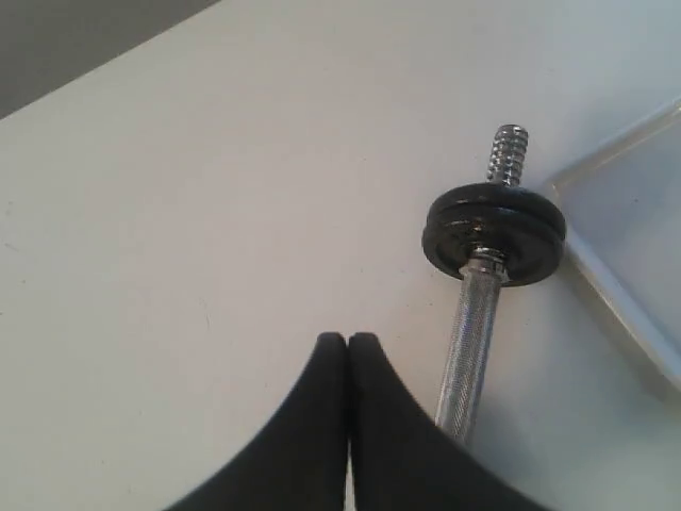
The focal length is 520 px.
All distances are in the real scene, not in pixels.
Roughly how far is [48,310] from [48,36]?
31.3 cm

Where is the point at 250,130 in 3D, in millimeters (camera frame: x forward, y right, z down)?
(512, -86, -99)

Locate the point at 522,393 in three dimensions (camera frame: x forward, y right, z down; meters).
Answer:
(0.371, 0.130, 0.114)

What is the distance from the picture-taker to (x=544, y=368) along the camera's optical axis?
0.375m

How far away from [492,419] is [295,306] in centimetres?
16.9

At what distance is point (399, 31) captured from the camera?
0.532 meters

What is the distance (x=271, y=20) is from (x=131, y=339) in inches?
14.09

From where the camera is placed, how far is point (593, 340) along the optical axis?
0.376 m

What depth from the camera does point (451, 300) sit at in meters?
0.405

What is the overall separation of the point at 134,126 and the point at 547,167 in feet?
1.311

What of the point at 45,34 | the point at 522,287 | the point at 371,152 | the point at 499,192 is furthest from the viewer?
the point at 45,34

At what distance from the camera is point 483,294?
1.155 ft

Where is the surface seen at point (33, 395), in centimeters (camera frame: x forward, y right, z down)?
(43.5, -25.0, 13.4)

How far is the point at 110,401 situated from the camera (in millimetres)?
421

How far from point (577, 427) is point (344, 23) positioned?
427 millimetres

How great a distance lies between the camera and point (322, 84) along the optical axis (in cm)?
52.0

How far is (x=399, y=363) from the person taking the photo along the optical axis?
1.289 ft

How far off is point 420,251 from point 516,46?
8.95 inches

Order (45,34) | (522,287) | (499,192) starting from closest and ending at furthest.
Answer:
(499,192) → (522,287) → (45,34)

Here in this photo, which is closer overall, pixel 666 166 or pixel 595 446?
pixel 595 446

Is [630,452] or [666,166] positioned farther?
[666,166]

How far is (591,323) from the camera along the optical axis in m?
0.381

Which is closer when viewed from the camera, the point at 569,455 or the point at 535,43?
the point at 569,455
